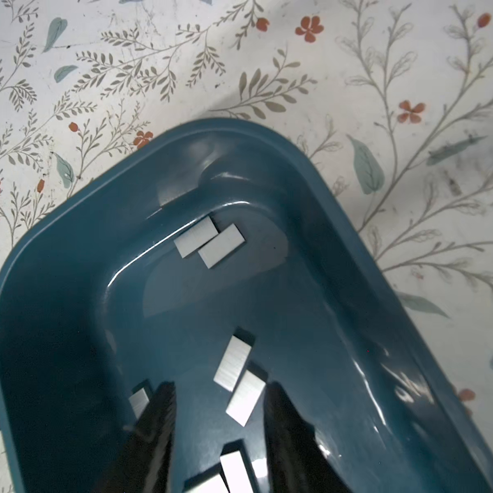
Q: Which way is the teal tray at [33, 298], left or right of the gripper jaws?
A: Left
Q: If the hand keeps moving straight where it points, how far until the fingertips are level with the teal tray at [33, 298]? Answer in cm.
A: ~5.5 cm
